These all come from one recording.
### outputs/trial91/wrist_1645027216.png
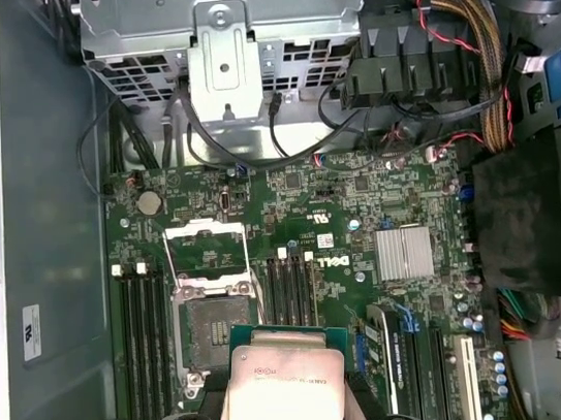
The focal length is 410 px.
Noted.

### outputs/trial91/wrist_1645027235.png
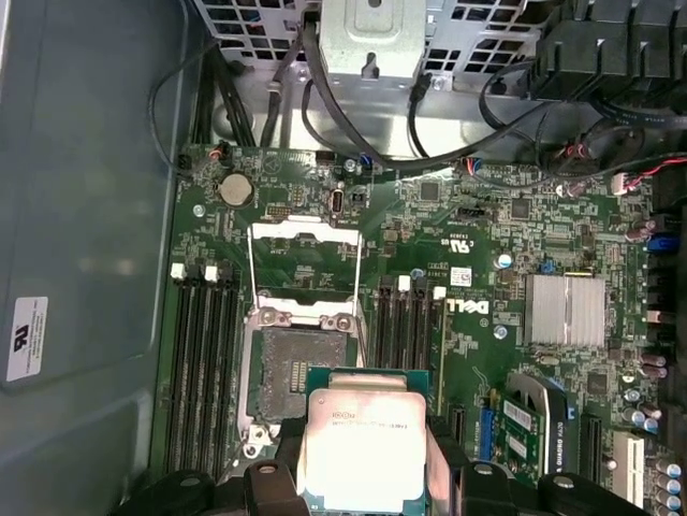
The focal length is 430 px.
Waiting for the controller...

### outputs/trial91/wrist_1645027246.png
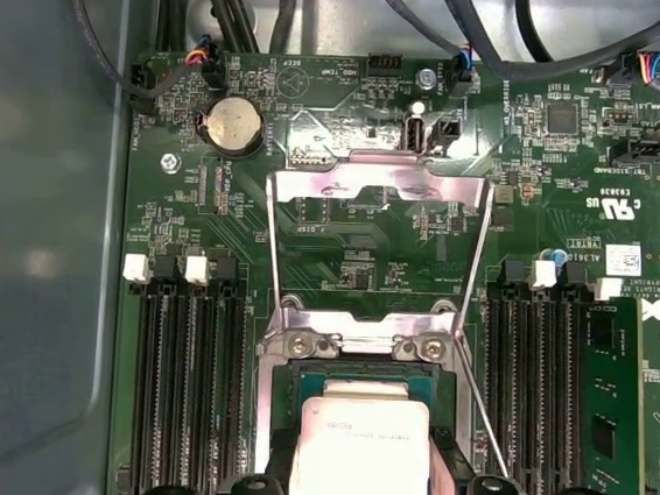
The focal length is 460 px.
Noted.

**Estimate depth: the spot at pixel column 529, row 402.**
about 0.159 m

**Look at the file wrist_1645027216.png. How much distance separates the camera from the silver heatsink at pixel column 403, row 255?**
about 0.341 m

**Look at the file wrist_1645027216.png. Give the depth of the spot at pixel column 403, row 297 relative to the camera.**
about 0.343 m

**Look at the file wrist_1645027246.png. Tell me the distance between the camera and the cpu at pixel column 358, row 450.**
about 0.149 m

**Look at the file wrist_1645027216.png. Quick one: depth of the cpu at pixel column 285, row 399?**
about 0.148 m

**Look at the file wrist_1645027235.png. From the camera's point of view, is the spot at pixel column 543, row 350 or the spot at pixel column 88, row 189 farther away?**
the spot at pixel column 543, row 350

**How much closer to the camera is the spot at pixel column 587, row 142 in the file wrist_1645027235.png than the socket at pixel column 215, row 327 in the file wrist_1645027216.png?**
0.075 m

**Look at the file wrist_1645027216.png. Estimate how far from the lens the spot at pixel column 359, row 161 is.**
about 0.357 m

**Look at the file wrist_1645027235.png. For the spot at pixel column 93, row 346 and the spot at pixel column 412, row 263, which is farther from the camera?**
the spot at pixel column 412, row 263

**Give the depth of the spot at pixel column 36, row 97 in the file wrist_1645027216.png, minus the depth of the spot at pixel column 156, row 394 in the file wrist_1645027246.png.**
0.086 m

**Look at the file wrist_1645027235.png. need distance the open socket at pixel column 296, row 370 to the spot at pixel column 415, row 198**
about 0.131 m

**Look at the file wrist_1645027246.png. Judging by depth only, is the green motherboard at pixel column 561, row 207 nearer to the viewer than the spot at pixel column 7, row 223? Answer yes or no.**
no

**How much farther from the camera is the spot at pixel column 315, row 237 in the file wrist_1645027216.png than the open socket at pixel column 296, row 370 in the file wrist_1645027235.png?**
0.086 m

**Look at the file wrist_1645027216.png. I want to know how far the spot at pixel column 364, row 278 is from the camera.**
about 0.343 m

